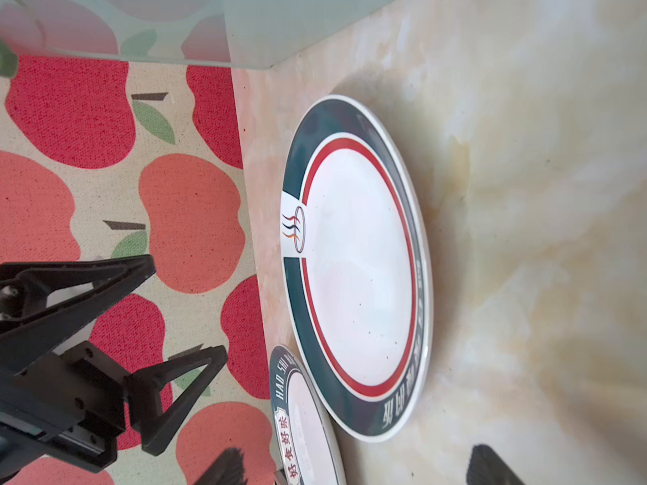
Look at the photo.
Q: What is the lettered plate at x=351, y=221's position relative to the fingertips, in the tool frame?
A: right 0 mm, up 23 mm and forward 131 mm
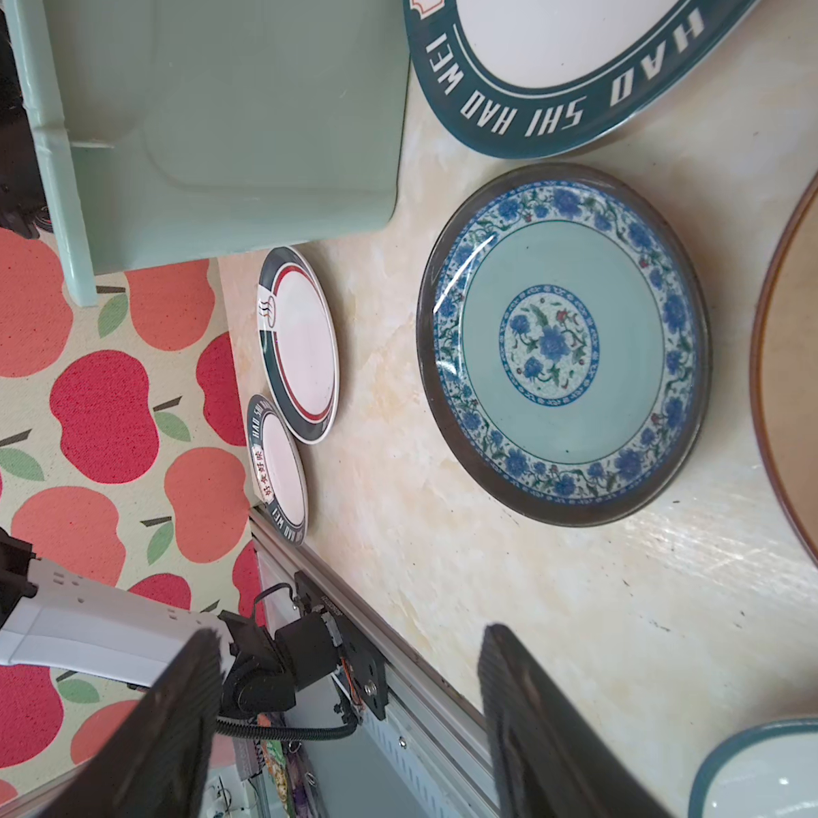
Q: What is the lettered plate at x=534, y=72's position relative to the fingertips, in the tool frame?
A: right 83 mm, up 114 mm and forward 172 mm
